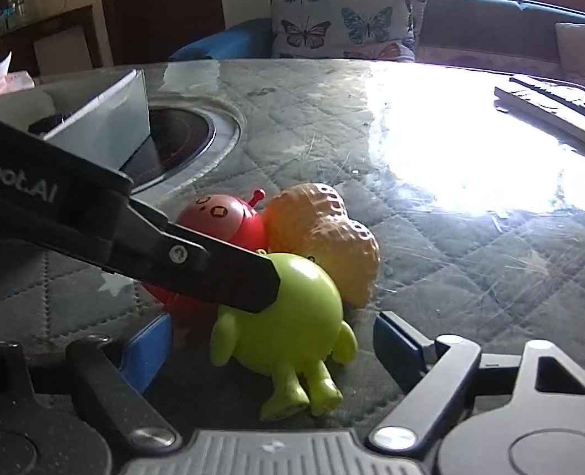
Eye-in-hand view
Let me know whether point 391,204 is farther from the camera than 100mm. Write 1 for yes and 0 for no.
1
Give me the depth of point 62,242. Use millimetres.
~79mm.
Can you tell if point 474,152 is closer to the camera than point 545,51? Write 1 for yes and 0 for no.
1
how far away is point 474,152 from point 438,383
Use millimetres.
~293mm.
